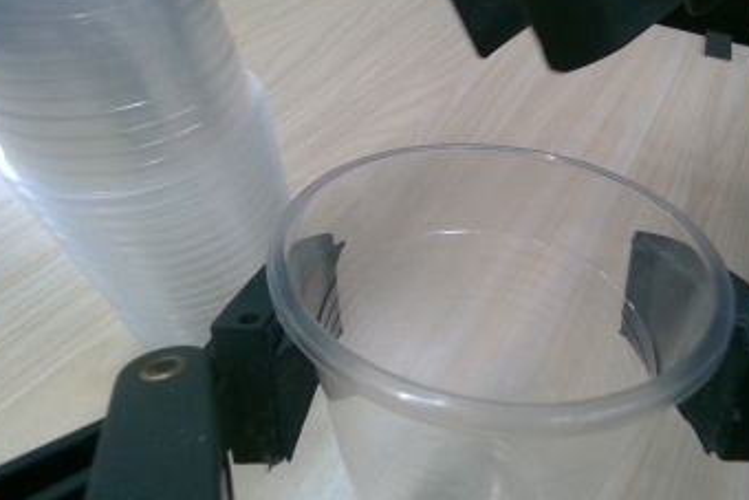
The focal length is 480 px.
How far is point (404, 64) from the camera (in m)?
0.351
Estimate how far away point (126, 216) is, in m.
0.126
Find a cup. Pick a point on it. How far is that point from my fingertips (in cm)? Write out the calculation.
Where the fingertips would meet: pixel (477, 267), depth ≈ 11.4 cm
Cup: pixel (496, 382), depth ≈ 17.8 cm
Forward = object depth − fingertip depth = 17.8 − 11.4 = 6.4 cm
Right of the fingertips ≈ 1.3 cm
Down from the fingertips ≈ 4.7 cm
Total distance = √(forward² + right² + down²) = √(6.4² + 1.3² + 4.7²) = 8.0 cm
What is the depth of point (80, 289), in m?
0.206
